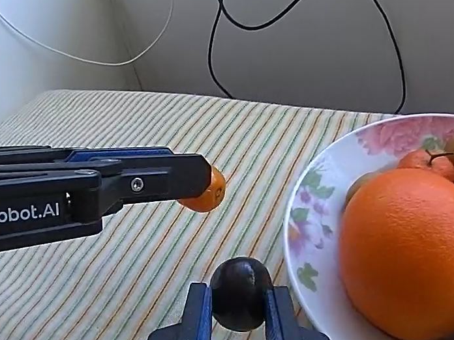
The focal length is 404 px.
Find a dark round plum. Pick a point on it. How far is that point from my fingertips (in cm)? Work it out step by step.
Where the fingertips would meet: pixel (235, 306), depth ≈ 12.9 cm
Dark round plum: pixel (241, 303), depth ≈ 11.8 cm
Forward = object depth − fingertip depth = 11.8 − 12.9 = -1.1 cm
Right of the fingertips ≈ 0.2 cm
Down from the fingertips ≈ -0.4 cm
Total distance = √(forward² + right² + down²) = √((-1.1)² + 0.2² + (-0.4)²) = 1.2 cm
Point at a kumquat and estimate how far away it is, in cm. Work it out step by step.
Location: (213, 193)
Edge pixels: (193, 209), (224, 176)
Size in the image = √((224 − 193)² + (209 − 176)²) = 45 px
Actual size ≈ 2.0 cm
Distance = focal length × actual size / size in the image = 404 × 2.0 / 45 = 18.0 cm
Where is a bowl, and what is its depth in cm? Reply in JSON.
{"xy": [306, 202], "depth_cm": 19.9}
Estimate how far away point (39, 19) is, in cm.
45.9
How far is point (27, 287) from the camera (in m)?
0.23
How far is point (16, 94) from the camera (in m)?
0.46
